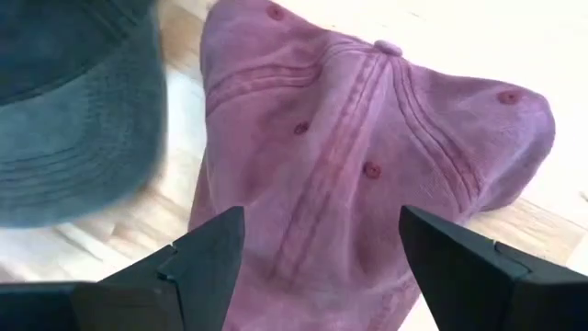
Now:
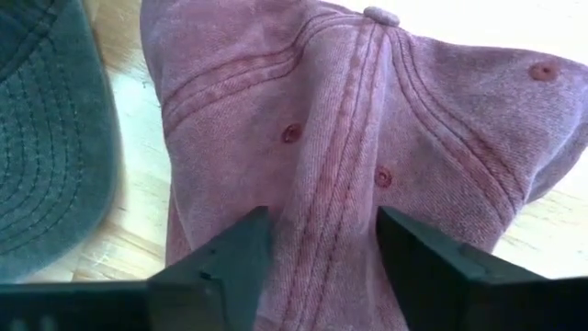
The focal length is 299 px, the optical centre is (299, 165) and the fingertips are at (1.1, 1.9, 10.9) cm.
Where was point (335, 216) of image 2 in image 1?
[326, 188]
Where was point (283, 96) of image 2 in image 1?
[300, 99]
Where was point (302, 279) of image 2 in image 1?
[294, 231]
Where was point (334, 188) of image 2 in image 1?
[329, 167]
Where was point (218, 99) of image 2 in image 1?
[248, 92]
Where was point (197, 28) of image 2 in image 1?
[243, 41]
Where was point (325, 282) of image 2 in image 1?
[311, 236]
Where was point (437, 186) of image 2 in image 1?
[415, 178]
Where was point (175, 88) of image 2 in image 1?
[219, 80]
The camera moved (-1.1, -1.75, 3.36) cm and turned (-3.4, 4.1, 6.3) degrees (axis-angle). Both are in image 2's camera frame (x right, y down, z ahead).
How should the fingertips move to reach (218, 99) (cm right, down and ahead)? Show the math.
In image 1: (248, 92)
Lens distortion: small
Without the rotation = (248, 92) rotated by (3.4, -4.1, -6.3) degrees = (216, 79)
Parallax in y = 79 - 99 = -20 px
Pixels from centre = 79 - 165 = -86 px
Depth = (focal length * move down - pixels from centre * move ahead) / parallax = (299 * (-1.75) - (-86) * 3.36) / (-20) = (-523.25 - (-288.96)) / (-20) = -234.29 / (-20) = 11.7 cm
Right of the camera = (x - centre x) * depth / focal length = (218 - 299) * 11.7 / 299 = -3.2 cm
Down from the camera = (y - centre y) * depth / focal length = (99 - 165) * 11.7 / 299 = -2.6 cm
From the fingertips = (right, down, depth) - fingertips = (-3.2, -2.6, 11.7) - (1.1, 1.9, 10.9) = (-4.3, -4.5, 0.8) cm
Between the fingers? no
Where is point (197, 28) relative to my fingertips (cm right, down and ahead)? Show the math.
In image 1: (243, 41)
Lens distortion: small
Without the rotation = (243, 41) rotated by (3.4, -4.1, -6.3) degrees = (204, 26)
Parallax in x = 204 - 197 = 7 px, too small to triangulate
Estimated depth ~ 11.7 cm
Right of the camera = (x - centre x) * depth / focal length = (197 - 299) * 11.7 / 299 = -4.0 cm
Down from the camera = (y - centre y) * depth / focal length = (28 - 165) * 11.7 / 299 = -5.4 cm
From the fingertips = (right, down, depth) - fingertips = (-4.0, -5.4, 11.7) - (1.1, 1.9, 10.9) = (-5.1, -7.3, 0.8) cm
Between the fingers? no
